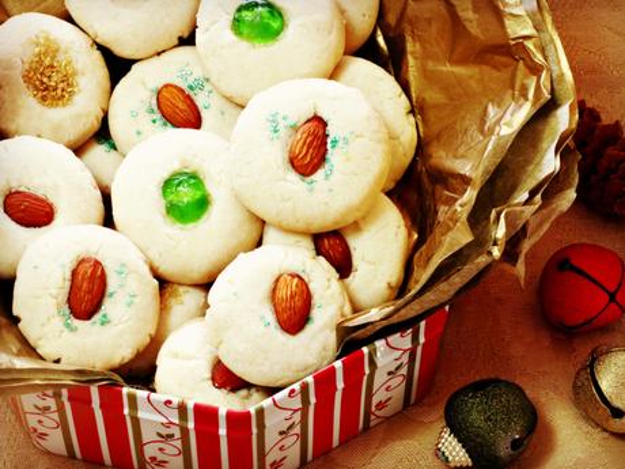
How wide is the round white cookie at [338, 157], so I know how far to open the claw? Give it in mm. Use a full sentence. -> The span of the round white cookie at [338, 157] from edge to edge is 57 mm.
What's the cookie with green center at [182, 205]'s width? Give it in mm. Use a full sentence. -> To fit around the cookie with green center at [182, 205], the fingers should spread 57 mm.
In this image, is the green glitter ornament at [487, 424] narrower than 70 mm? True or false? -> True
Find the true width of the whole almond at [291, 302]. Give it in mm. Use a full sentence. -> Width-wise, the whole almond at [291, 302] comes in at 14 mm.
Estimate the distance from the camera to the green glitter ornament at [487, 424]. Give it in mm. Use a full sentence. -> In camera coordinates, the green glitter ornament at [487, 424] has a depth of 497 mm.
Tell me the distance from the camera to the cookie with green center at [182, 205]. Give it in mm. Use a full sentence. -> The picture puts the cookie with green center at [182, 205] at a depth of 489 mm.
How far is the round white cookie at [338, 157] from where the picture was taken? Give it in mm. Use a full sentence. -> The camera is separated from the round white cookie at [338, 157] by 480 mm.
